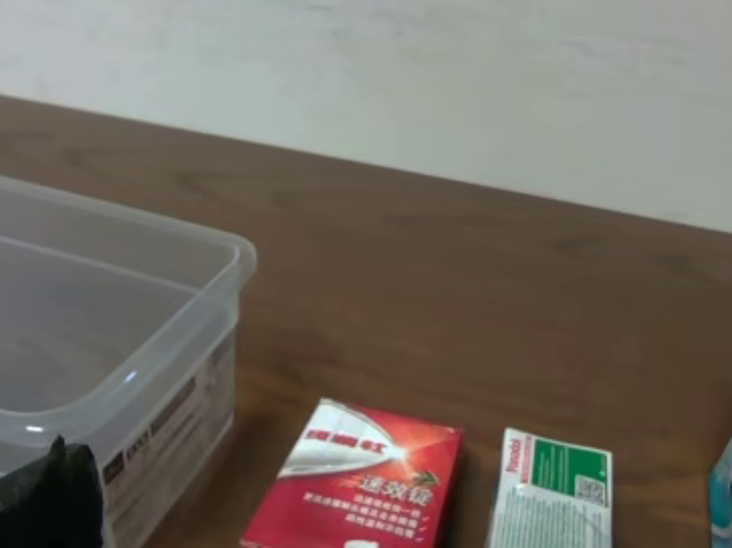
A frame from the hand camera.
the red box near (343, 528) sideways distance from gripper (meters; count right as positive)	-0.030
Up/down to aim the fingers at the red box near (343, 528) (camera frame)	down
the red box near (343, 528) forward offset from the jaw tips along the approach axis (meters)	0.111
